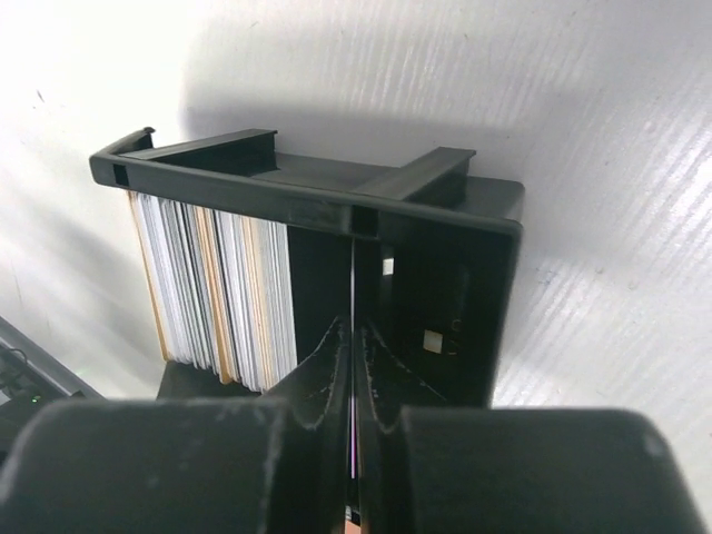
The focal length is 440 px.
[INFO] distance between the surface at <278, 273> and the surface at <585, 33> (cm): 11.8
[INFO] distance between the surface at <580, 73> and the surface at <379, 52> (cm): 6.9
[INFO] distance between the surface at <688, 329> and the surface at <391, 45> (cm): 14.4
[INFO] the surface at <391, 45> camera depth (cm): 15.6
